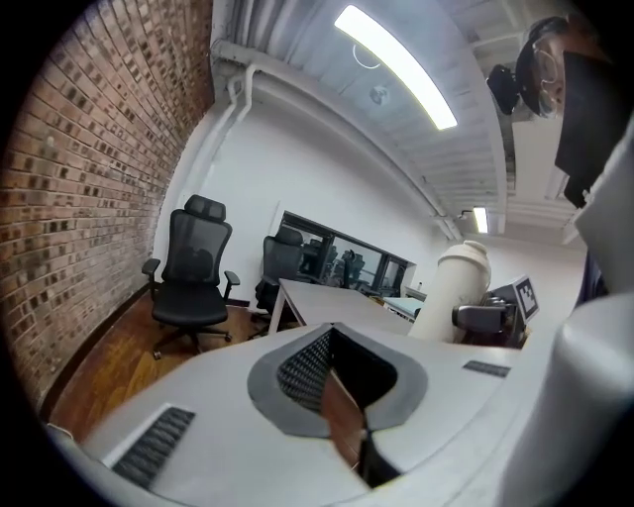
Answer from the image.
What depth would a depth sensor at the camera report for the surface at [378, 152]? No need to be exact. Use a full sentence. The estimated depth of the surface at [378, 152] from the camera is 167 centimetres.
How far does the camera sit from the surface at [312, 302]? No need to be exact. Use a full sentence. The depth of the surface at [312, 302] is 84 centimetres.
Length of the straight line joining the surface at [312, 302] and the jug at pixel [457, 292]? No need to be exact. Use a full sentence. distance from the surface at [312, 302] to the jug at pixel [457, 292] is roughly 79 centimetres
Is it the surface at [239, 190] or the jug at pixel [457, 292] that's closer to the camera? Use a full sentence. When the surface at [239, 190] and the jug at pixel [457, 292] are compared by distance to the camera, the closer is the jug at pixel [457, 292].
Estimate the distance from the camera to the surface at [322, 163]. No need to be exact. Use a full sentence. Along the camera's viewing axis, the surface at [322, 163] is 192 centimetres out.
